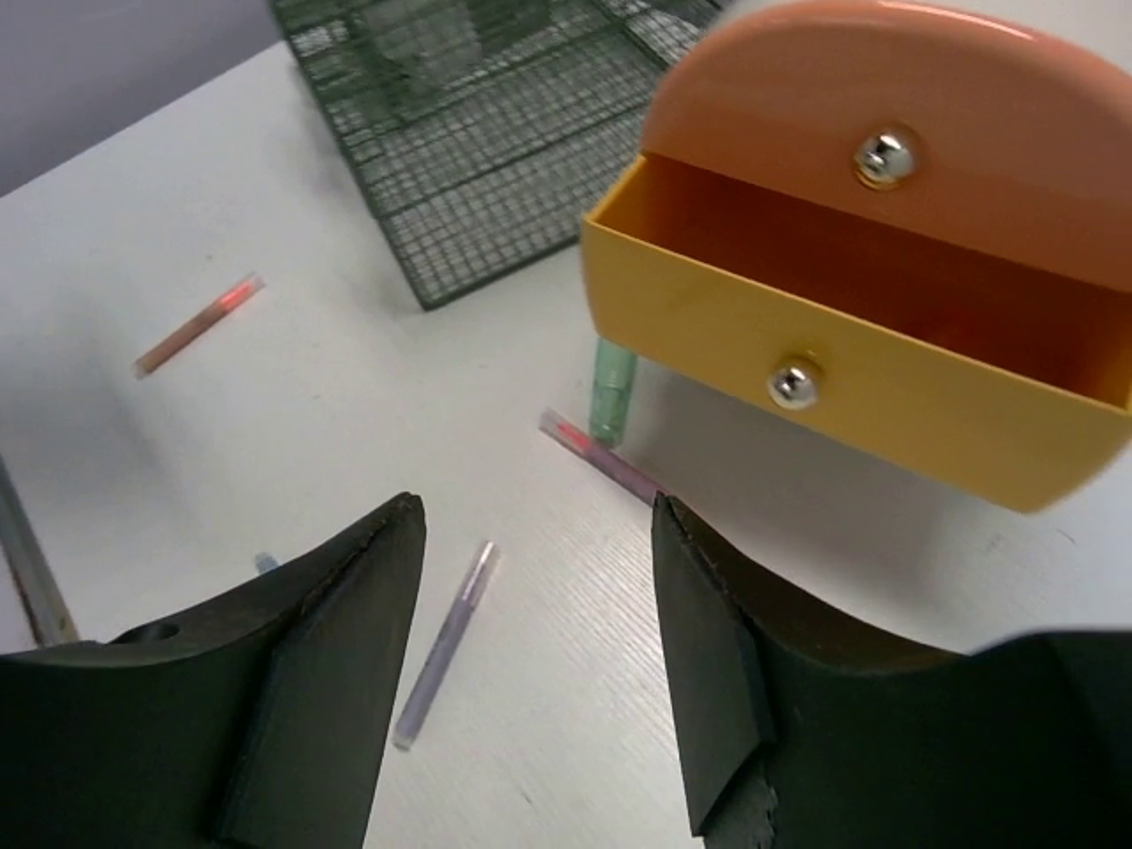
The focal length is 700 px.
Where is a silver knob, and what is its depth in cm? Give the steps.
Pixel: (791, 388)
Edge pixels: (768, 384), (818, 384)
Size in the image = 818 − 768 = 50 px
Physical size ≈ 2.0 cm
Distance from the camera = focal length × physical size ÷ size in the image = 700 × 2.0 ÷ 50 = 28.0 cm
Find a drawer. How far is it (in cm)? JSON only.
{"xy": [977, 370], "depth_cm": 24.3}
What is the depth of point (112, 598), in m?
0.436
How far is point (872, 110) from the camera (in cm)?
24.5
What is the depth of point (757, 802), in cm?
7.3
